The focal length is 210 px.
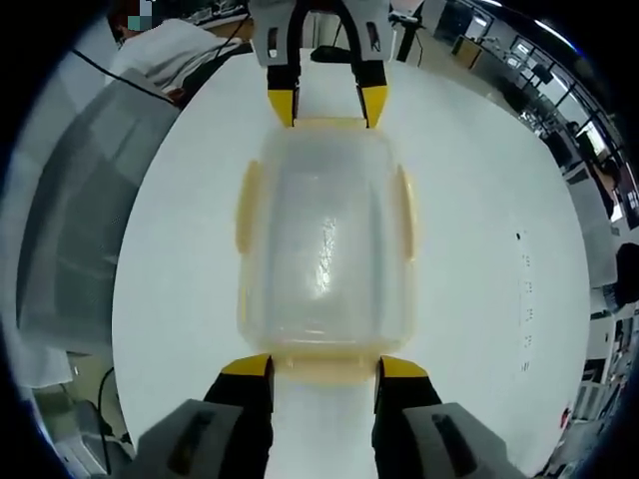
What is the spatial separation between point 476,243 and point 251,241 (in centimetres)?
26.8

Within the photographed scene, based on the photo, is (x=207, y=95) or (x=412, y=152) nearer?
(x=412, y=152)

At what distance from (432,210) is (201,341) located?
0.966 ft

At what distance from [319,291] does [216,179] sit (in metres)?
0.180

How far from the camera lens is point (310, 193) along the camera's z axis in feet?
0.674

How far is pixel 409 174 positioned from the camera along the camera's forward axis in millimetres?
234

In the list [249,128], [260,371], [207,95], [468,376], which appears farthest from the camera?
[207,95]

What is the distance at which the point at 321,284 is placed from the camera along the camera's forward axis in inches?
7.39

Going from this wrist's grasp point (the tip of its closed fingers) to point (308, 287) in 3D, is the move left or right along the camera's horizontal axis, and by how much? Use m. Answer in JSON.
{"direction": "left", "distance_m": 0.023}

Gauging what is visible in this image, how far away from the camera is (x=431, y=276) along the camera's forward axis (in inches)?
7.93

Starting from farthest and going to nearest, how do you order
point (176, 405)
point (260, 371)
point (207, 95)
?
point (207, 95), point (176, 405), point (260, 371)

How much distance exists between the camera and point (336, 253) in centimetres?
19.1

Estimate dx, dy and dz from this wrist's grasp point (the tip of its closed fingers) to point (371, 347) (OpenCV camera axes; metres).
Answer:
(0.037, 0.032, 0.053)

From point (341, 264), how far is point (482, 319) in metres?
0.191

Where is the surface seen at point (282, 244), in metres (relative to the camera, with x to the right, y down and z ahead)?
(-0.035, -0.009, 0.187)

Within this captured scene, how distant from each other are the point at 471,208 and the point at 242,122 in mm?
348

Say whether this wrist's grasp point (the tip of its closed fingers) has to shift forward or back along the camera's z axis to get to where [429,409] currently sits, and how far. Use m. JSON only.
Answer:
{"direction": "back", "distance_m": 0.077}

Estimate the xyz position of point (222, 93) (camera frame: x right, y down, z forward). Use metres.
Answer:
(-0.184, -0.302, 0.272)

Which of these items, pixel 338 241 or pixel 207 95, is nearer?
pixel 338 241

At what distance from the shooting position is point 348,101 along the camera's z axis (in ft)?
0.878

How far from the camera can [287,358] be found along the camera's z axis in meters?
0.111

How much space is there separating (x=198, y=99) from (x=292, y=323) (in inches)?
16.95

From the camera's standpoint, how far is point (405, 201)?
0.732ft

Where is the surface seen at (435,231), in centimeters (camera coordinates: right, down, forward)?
(13.3, -2.8, 21.6)

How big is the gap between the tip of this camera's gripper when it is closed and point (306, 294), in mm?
68

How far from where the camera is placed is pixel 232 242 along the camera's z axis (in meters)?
0.200

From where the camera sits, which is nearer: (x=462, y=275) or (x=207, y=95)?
(x=462, y=275)
